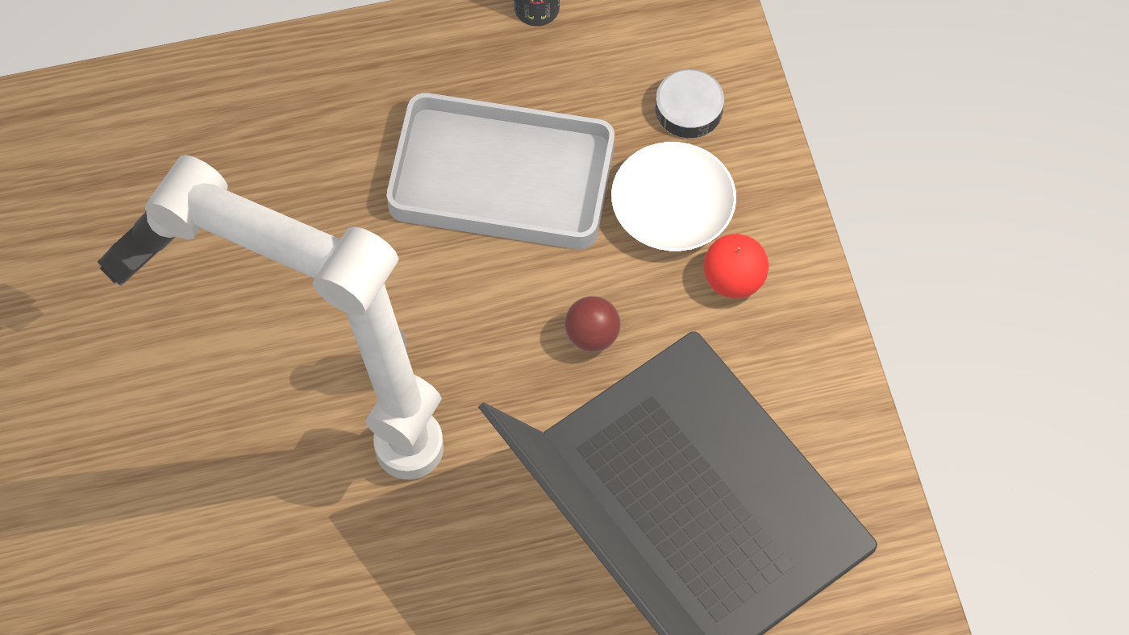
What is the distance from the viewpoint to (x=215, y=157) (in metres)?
2.716

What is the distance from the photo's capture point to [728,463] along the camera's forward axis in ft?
8.292

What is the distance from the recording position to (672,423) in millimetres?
2548

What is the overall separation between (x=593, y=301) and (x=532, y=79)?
36.0cm

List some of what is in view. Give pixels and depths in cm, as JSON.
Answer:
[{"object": "laptop", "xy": [693, 496], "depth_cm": 250.8}, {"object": "can", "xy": [689, 103], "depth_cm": 271.4}]

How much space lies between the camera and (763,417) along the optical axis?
100.53 inches

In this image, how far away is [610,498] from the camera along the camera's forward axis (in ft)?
8.227

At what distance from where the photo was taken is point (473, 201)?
268.7 centimetres

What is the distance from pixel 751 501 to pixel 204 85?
0.878 meters

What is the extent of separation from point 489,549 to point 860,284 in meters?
1.389

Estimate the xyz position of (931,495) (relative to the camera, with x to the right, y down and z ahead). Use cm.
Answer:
(59.5, 28.9, 354.1)

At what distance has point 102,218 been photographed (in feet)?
8.785

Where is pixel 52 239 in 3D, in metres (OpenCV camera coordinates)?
(-0.626, -0.095, 2.664)

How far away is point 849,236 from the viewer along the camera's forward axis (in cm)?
374.9

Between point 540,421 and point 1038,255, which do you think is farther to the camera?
point 1038,255

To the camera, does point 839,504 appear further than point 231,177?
No

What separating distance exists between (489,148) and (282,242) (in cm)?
57.7

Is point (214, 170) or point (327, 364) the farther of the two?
point (327, 364)
